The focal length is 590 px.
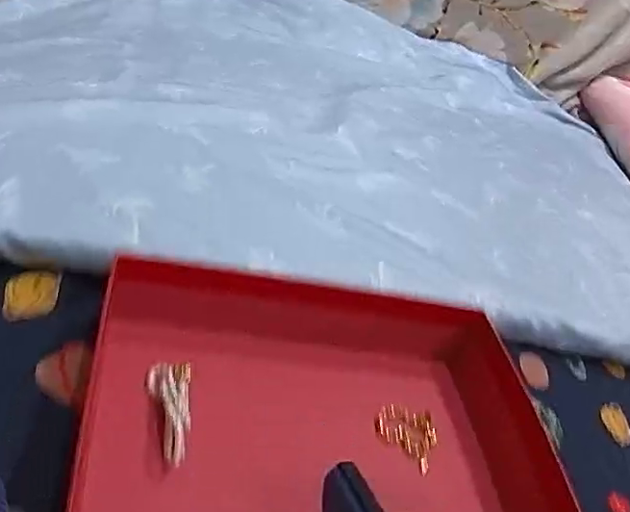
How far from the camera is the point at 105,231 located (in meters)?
0.354

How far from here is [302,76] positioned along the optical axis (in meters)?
0.785

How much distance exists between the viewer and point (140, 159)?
0.442 meters

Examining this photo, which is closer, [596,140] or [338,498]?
[338,498]

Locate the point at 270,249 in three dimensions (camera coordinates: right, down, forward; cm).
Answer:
(-2.9, -0.4, 39.6)

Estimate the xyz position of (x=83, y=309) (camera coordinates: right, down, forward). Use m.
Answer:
(-0.140, 0.032, 0.339)

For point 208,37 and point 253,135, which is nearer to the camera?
point 253,135

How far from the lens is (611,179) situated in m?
0.966

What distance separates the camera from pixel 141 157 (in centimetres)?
44.3

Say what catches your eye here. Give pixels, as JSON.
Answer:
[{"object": "pearl bracelet", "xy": [172, 410]}]

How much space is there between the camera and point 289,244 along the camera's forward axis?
40.8 cm

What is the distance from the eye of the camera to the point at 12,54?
1.886 ft

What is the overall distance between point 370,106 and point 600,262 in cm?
34.1

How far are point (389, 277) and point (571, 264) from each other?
25.6cm

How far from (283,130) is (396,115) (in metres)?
0.233

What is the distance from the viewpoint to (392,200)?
0.521m

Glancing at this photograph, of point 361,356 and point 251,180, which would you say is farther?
point 251,180
